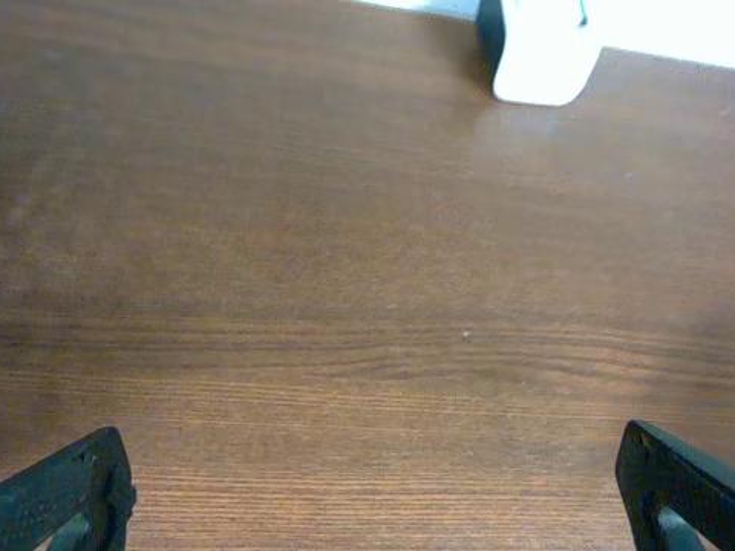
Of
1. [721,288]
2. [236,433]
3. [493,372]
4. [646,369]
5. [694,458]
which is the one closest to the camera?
[694,458]

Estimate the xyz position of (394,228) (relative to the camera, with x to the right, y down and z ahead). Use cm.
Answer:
(1.9, -3.3, 35.0)

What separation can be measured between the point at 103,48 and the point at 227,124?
0.131 meters

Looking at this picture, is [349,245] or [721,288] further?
[721,288]

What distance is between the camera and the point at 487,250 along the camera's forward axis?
1.162 ft

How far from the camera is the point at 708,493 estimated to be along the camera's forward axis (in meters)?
0.070

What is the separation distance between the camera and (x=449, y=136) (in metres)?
0.420

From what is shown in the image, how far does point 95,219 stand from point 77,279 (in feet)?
0.147

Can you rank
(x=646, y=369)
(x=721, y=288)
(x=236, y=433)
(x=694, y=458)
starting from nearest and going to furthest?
(x=694, y=458)
(x=236, y=433)
(x=646, y=369)
(x=721, y=288)

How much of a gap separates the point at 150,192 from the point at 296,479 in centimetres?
20.7

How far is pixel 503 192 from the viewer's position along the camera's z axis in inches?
15.45

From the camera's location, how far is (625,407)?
11.83 inches

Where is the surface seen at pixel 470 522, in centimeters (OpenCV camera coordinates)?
(5.2, 12.4, 24.8)

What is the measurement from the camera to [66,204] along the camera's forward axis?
0.313 metres

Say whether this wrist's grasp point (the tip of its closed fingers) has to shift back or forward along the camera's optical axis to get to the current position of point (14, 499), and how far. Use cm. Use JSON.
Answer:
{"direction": "back", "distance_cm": 2.7}

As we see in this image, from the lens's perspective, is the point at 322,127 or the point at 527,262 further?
the point at 322,127

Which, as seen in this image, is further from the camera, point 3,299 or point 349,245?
point 349,245

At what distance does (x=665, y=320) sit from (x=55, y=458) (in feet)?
1.225

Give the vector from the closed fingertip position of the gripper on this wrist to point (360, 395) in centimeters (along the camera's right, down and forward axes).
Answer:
(-0.5, 3.3, 18.1)

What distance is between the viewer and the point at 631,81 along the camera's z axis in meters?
0.531

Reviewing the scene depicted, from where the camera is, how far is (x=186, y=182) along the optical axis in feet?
1.114

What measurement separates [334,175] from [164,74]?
167 millimetres

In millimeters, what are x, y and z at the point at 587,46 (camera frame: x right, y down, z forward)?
(194, -202, 433)

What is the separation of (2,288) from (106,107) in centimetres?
16.0

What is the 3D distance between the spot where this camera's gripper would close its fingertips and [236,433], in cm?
17.8

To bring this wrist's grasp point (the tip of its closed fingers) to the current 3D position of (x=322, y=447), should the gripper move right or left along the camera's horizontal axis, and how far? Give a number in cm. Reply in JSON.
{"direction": "left", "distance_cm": 2.4}

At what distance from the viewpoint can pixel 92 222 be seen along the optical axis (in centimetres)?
30.9
